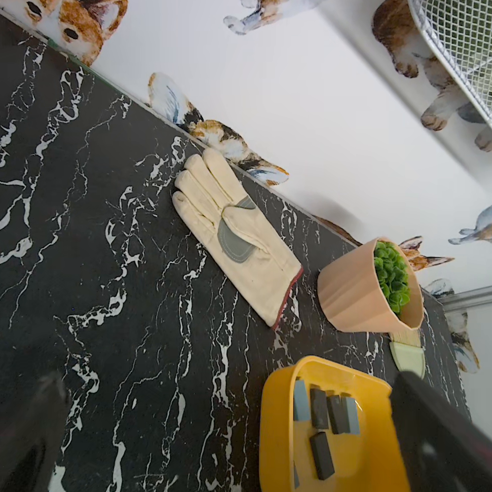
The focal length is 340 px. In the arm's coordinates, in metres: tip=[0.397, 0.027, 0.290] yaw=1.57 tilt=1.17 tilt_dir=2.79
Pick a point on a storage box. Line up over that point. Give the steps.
Storage box: at (274, 426)
Spot straight below the gripper: (15, 420)
Error right in the picture: about 0.255 m
Error up in the picture: about -0.002 m
Picture right, in the arm's axes = (cos(yaw), sin(yaw)) = (cos(1.57), sin(1.57)) = (0.001, 1.000)
Picture up, in the arm's axes = (-sin(yaw), cos(yaw)) = (-1.000, 0.001)
Move = error right * picture right + error up * picture up = 0.255 * (0.001, 1.000) + (-0.002) * (-1.000, 0.001) = (0.002, 0.255) m
New position = tip + move = (0.397, 0.027) + (0.002, 0.255) = (0.399, 0.282) m
Distance to move = sqrt(0.002^2 + 0.255^2) = 0.255 m
Lined up before moving (within 0.02 m)? 0.255 >= 0.02, so no
